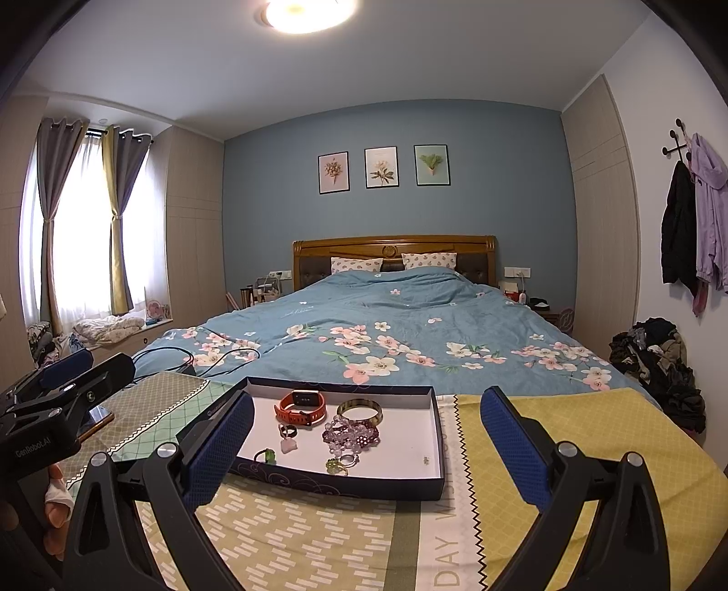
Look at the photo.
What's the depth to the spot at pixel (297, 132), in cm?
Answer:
237.5 cm
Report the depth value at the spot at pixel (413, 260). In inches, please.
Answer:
86.4 in
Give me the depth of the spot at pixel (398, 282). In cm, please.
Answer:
204.6 cm
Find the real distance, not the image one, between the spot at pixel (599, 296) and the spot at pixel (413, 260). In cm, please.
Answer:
163.1 cm
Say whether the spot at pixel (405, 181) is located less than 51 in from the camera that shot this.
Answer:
no
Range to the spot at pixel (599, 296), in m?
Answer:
1.675 m
